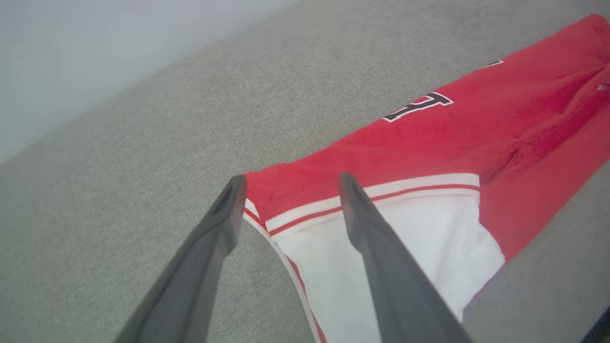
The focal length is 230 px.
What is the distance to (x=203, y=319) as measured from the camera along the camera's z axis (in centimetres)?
6.5

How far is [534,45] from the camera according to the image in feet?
0.84

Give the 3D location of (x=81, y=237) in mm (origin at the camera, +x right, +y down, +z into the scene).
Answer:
(-220, 73, 217)

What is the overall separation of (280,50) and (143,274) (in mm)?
291

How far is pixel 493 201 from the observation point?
188mm

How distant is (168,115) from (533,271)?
39.3 centimetres

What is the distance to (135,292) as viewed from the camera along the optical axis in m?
0.19

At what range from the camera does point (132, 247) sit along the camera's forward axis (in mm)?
206

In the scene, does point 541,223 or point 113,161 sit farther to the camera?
point 113,161

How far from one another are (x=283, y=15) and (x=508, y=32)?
0.30 meters

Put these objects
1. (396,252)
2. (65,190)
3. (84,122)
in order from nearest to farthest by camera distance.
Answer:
(396,252), (65,190), (84,122)

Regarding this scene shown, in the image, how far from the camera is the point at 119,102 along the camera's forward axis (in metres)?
0.31

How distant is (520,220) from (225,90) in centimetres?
32.5

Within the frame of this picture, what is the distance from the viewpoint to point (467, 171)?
0.20 metres

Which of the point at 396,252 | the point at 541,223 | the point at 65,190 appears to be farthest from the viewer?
the point at 65,190

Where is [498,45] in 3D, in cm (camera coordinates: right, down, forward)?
(23.6, -14.4, 27.1)

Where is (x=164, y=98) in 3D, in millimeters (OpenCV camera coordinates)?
(-182, -84, 298)

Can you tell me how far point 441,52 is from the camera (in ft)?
0.89

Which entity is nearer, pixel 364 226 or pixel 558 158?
pixel 364 226

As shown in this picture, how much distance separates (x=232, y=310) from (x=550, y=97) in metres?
0.35

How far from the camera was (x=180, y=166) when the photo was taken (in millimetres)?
240

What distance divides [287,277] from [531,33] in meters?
0.41

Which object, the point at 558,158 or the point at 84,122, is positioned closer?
the point at 558,158
